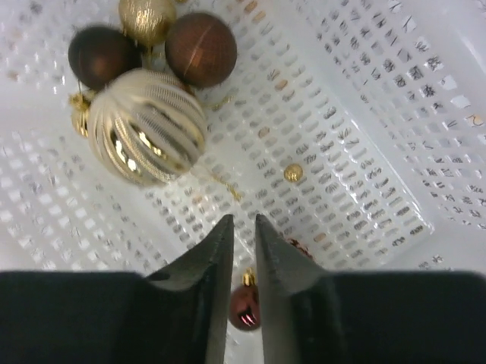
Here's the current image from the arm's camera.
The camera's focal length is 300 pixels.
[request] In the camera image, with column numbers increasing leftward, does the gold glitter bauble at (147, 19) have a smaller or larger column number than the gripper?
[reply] larger
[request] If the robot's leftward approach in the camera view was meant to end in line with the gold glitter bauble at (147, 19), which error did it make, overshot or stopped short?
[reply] stopped short
